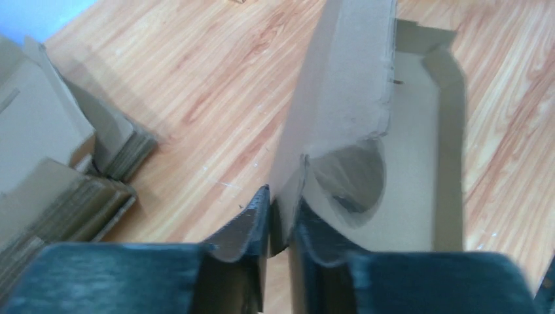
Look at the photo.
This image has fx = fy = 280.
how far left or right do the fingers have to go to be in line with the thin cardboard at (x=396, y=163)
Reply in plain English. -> Should be 10.6cm to the right.
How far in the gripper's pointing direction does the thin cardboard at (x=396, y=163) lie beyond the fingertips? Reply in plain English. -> I'd say 8.1cm.
